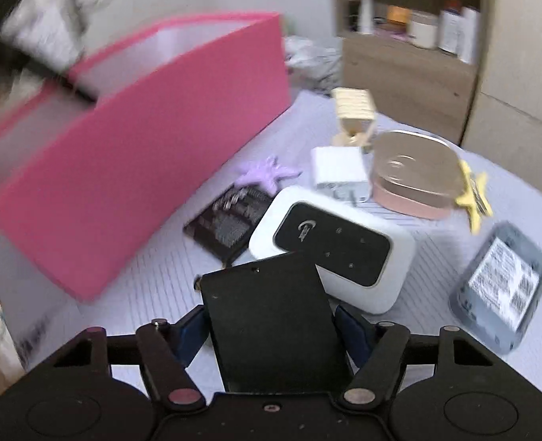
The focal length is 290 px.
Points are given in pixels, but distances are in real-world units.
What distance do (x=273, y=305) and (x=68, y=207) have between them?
0.129 metres

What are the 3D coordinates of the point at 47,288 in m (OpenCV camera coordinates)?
(-0.186, 0.053, 0.190)

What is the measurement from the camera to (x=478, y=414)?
4.0cm

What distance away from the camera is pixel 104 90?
294 millimetres

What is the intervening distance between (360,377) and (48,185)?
0.167 metres

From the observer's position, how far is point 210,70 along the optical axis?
0.648 feet

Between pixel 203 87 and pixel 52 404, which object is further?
pixel 203 87

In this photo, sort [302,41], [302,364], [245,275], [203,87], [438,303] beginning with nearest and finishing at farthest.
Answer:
[302,364]
[245,275]
[438,303]
[203,87]
[302,41]

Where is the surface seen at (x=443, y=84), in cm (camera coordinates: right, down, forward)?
(51.3, -41.7, 71.4)

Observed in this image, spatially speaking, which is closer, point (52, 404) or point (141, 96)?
point (52, 404)

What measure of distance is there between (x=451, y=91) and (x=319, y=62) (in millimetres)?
550

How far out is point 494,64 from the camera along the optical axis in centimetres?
54.0

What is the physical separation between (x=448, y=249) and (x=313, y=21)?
53.83 inches

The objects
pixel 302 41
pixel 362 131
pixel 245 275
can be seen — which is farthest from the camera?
pixel 302 41

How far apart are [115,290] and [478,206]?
0.270 meters

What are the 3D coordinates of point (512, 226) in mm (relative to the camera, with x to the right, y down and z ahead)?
(177, 0, 164)

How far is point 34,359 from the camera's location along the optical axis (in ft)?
0.490

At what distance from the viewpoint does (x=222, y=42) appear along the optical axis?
19.4cm

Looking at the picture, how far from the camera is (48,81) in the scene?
0.741ft

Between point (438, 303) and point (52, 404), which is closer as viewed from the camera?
point (52, 404)

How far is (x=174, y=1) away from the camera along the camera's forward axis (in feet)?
3.604

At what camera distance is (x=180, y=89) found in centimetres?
18.2

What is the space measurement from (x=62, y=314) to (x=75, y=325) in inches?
0.75
